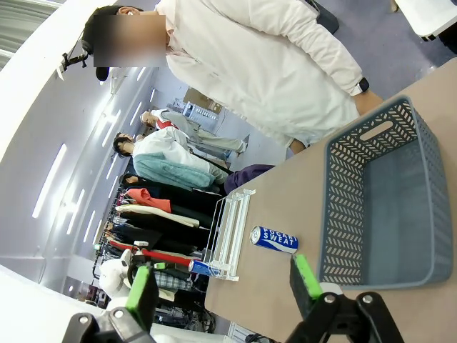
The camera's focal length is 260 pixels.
The real-world width of the upright blue can is close to 5.0 cm.
The upright blue can @ [273, 238] and the dispenser @ [233, 228] sit about 48.7 cm from each other.
Between the upright blue can and the grey lattice basket, the one more in the foreground is the grey lattice basket.
